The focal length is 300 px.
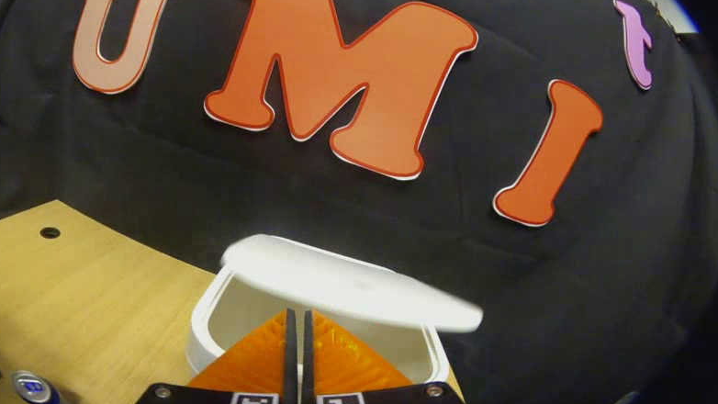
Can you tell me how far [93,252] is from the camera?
0.41 m

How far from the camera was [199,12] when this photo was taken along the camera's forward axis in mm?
318

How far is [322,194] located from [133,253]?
1.441 ft

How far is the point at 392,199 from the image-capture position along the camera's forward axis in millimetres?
488

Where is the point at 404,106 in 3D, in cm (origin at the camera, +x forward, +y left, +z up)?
(40.4, -7.1, 15.3)

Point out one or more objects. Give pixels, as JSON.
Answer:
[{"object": "half-lidded bin", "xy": [222, 317]}]

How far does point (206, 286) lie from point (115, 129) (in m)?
0.41

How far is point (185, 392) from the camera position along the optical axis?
58 mm

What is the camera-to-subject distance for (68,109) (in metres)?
0.38

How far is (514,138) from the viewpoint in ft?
1.42

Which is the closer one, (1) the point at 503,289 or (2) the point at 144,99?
(2) the point at 144,99

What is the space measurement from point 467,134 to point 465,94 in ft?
0.23

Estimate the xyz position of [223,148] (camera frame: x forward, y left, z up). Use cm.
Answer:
(43.2, 21.7, 9.9)

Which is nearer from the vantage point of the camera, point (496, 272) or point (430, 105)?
point (430, 105)

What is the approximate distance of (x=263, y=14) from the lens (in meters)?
0.33

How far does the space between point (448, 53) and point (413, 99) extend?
0.328 feet

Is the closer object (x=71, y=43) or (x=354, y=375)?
(x=354, y=375)

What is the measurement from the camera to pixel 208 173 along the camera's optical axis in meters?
0.45
